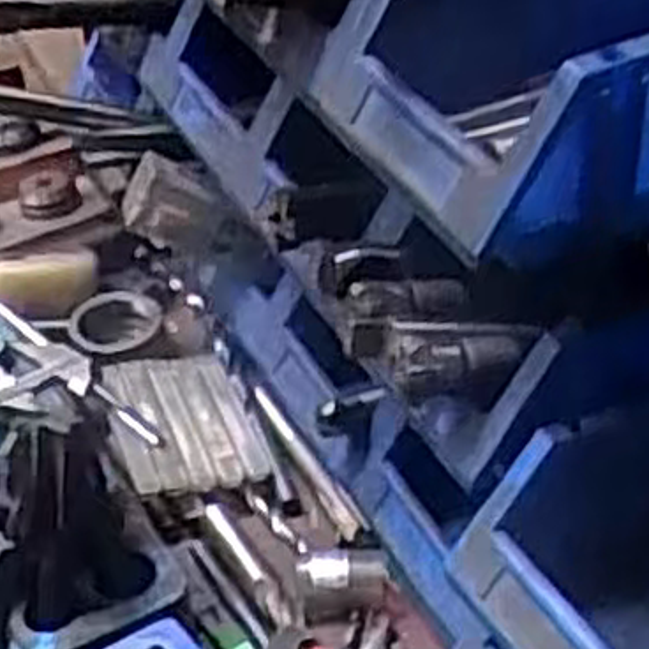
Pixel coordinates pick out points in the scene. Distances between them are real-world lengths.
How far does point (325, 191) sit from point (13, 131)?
296 mm

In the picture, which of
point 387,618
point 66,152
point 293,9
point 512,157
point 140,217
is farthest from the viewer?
point 66,152

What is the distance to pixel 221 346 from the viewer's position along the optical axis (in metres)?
0.657

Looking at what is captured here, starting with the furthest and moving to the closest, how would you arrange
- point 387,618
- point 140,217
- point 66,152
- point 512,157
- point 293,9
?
point 66,152, point 140,217, point 387,618, point 293,9, point 512,157

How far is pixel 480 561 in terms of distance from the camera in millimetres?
431

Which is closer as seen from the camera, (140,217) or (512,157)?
(512,157)

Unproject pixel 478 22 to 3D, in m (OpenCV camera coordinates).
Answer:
(0.052, -0.100, 0.438)

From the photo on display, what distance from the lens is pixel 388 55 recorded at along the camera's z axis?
0.440 m

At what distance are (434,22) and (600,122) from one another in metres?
0.085

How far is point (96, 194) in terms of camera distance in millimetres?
733

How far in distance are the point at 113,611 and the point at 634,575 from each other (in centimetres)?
19.4

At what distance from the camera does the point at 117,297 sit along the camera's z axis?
683 mm

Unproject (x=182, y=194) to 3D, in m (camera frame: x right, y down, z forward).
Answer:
(-0.067, -0.061, 0.622)

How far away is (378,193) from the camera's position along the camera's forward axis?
0.515m

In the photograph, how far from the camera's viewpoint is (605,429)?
438mm

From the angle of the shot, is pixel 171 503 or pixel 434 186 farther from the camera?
pixel 171 503

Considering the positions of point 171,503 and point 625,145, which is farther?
point 171,503

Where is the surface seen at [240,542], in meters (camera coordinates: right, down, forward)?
(-0.037, 0.096, 0.563)

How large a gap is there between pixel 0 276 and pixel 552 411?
34.3 centimetres

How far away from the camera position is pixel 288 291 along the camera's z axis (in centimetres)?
63.7

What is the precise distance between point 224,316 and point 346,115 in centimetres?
25.0

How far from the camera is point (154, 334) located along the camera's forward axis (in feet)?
2.218
